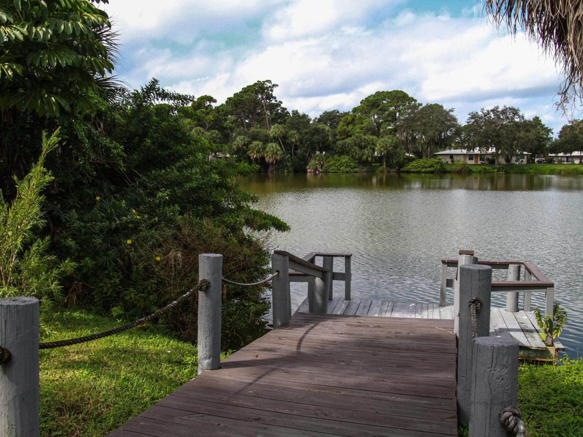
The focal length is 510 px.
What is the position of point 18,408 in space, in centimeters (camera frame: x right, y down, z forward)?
(-137, 96, 252)

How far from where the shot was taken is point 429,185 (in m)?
47.6

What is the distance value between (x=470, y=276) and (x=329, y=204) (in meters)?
26.7

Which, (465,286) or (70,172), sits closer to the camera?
(465,286)

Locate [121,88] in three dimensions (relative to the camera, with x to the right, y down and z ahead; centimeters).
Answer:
(-336, -258, 997)

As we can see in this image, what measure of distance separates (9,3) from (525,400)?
6.87 metres

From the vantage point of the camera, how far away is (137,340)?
6461mm

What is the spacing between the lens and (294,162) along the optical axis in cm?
7434

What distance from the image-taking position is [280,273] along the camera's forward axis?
579cm

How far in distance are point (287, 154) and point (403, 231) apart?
5406 centimetres

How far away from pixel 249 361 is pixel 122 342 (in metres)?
2.30

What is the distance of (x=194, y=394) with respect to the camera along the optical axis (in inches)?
151

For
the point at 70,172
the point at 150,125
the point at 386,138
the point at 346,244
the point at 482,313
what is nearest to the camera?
the point at 482,313

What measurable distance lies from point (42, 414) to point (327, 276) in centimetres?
477

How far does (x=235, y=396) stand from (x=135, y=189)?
20.7ft

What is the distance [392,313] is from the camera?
856 cm

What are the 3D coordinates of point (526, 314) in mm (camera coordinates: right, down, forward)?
(3700, 1515, 8054)

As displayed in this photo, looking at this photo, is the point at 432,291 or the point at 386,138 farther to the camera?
the point at 386,138

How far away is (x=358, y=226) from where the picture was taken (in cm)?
2167

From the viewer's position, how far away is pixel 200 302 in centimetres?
441

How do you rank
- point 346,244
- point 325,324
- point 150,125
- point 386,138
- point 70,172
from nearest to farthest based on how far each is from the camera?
point 325,324 → point 70,172 → point 150,125 → point 346,244 → point 386,138

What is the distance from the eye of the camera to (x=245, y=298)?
8502mm

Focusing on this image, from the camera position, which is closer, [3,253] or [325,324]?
[3,253]
